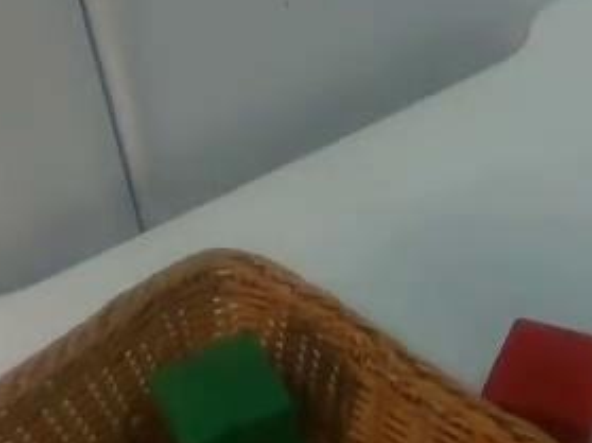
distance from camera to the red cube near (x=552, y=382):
54.0 centimetres
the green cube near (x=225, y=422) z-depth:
52.5 centimetres
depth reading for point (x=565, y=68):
78.7 centimetres
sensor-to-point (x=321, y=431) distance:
58.1 centimetres
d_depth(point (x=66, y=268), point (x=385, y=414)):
19.0 centimetres
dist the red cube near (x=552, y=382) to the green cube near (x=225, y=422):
13.8 centimetres
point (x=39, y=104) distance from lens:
67.0 centimetres
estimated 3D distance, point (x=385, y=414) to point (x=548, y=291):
14.6 centimetres
